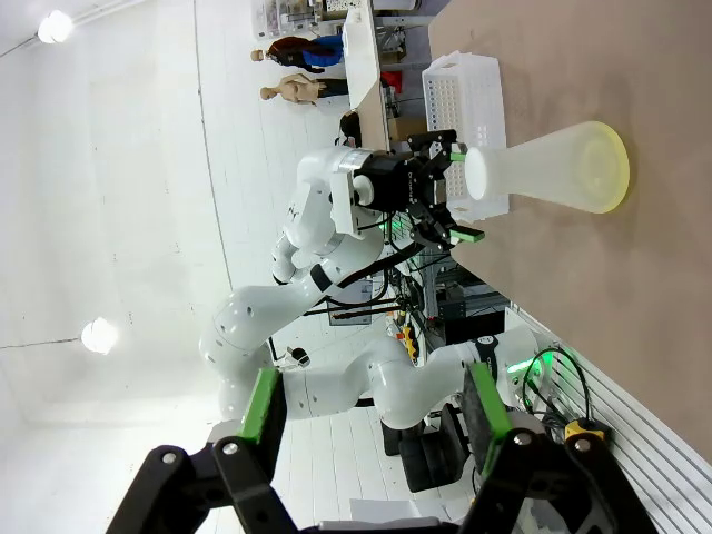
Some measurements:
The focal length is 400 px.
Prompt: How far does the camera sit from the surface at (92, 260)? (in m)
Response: It's about 3.792 meters away.

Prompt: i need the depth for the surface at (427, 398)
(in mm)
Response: Maybe 794 millimeters.

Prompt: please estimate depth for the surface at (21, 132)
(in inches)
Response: Somewhere near 126.2 inches.

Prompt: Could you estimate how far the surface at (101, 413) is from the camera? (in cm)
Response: 357.2 centimeters.

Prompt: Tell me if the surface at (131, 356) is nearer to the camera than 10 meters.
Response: yes

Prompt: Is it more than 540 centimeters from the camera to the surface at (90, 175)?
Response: no

